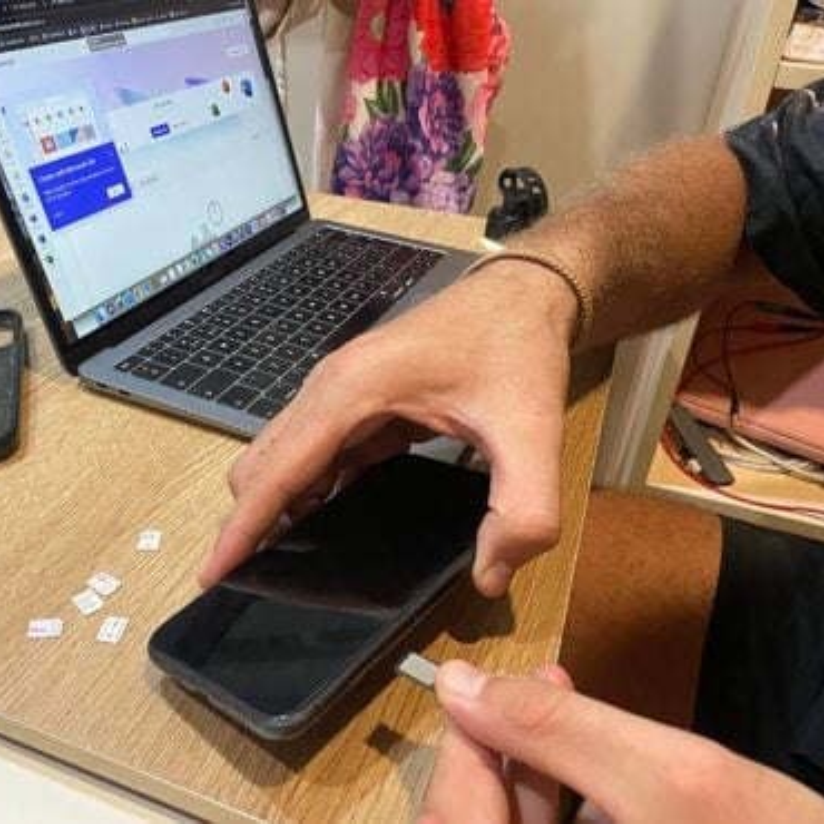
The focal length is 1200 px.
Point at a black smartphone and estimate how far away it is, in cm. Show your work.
Pixel: (328, 597)
Edges: (199, 695), (484, 477)
Size in pixels = sqrt((484 - 199)^2 + (695 - 477)^2) = 359 px
Actual size ≈ 13.9 cm
Distance from the camera = focal length * actual size / size in pixels = 1200 * 13.9 / 359 = 46.5 cm
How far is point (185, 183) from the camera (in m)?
0.715
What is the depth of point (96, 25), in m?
0.661
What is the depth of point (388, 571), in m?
0.479
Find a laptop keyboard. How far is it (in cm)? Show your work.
Pixel: (283, 321)
Edges: (143, 379), (439, 252)
Size in pixels = sqrt((439 - 143)^2 + (379 - 252)^2) = 322 px
Actual size ≈ 18.2 cm
Distance from the camera = focal length * actual size / size in pixels = 1200 * 18.2 / 322 = 67.8 cm
